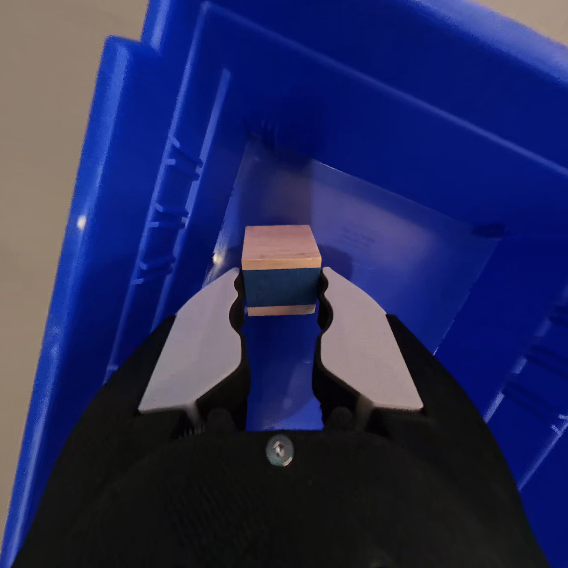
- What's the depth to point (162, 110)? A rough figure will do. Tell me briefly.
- Depth: 7 cm.
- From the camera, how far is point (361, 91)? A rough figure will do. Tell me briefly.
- The depth is 9 cm.
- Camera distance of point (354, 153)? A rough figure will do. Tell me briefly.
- Somewhere near 13 cm.
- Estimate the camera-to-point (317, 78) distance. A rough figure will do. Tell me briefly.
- 9 cm from the camera.
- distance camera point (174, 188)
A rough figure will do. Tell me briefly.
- Around 10 cm.
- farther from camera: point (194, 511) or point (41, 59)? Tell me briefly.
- Point (41, 59).
